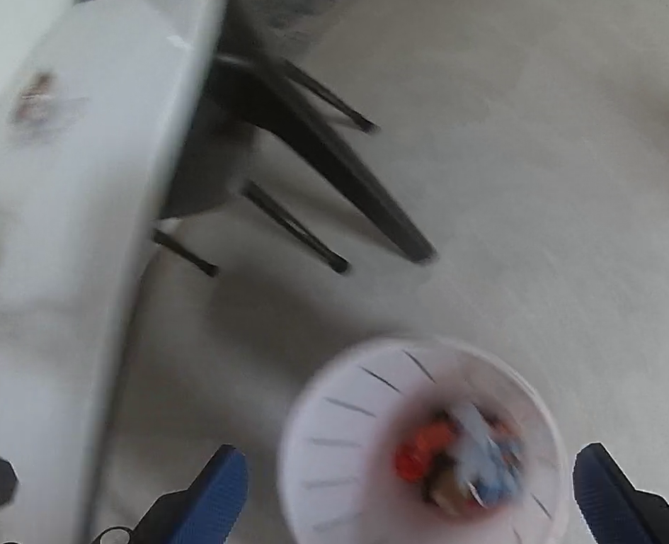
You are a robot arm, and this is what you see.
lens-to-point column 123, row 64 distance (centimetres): 34.3
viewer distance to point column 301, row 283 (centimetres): 110.4
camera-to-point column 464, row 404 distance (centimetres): 48.8
